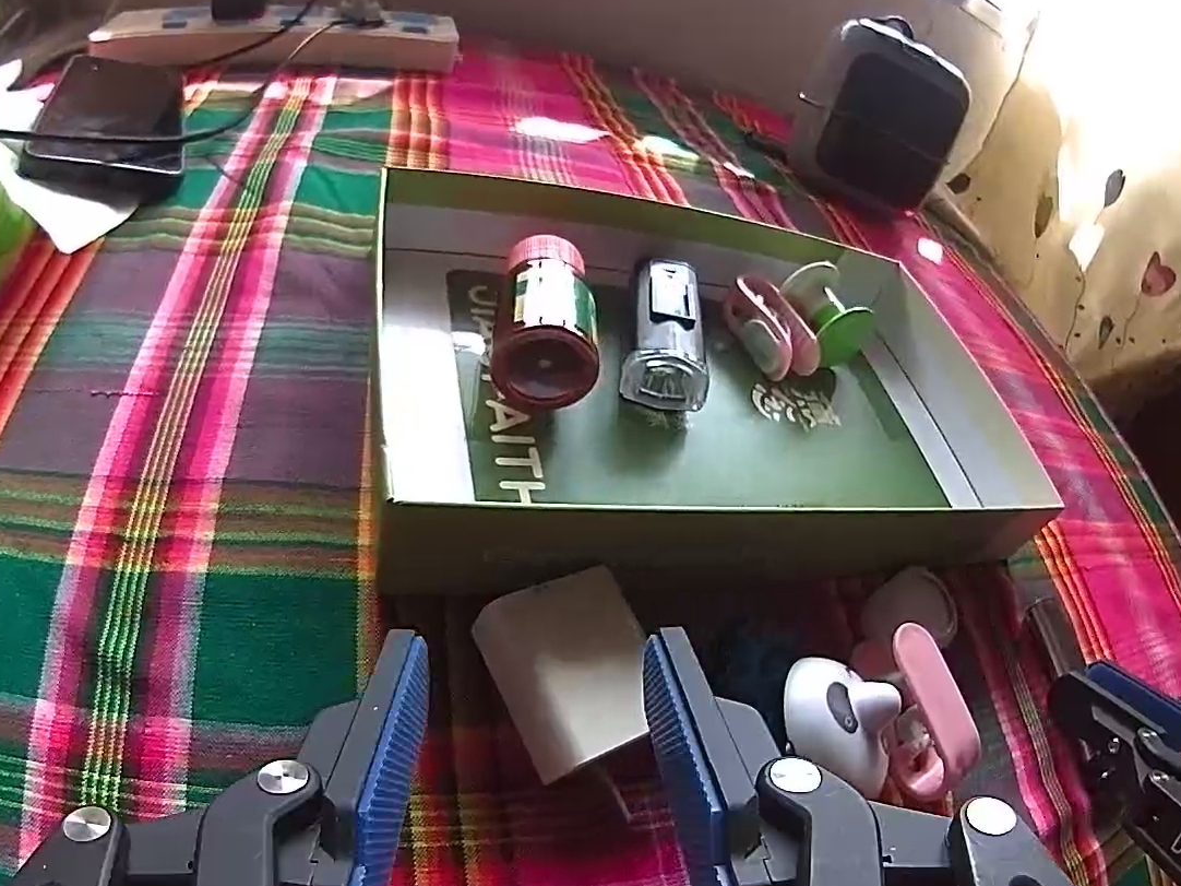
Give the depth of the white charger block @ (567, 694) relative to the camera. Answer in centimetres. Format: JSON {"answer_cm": 12.9}
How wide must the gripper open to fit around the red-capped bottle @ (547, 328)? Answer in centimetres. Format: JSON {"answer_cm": 2.9}
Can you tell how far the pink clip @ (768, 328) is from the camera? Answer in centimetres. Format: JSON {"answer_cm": 23.9}
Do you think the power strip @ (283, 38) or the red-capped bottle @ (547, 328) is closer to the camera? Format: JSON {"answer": "red-capped bottle"}
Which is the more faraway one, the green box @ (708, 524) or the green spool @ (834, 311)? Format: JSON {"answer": "green spool"}
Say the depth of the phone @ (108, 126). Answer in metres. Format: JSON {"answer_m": 0.228}
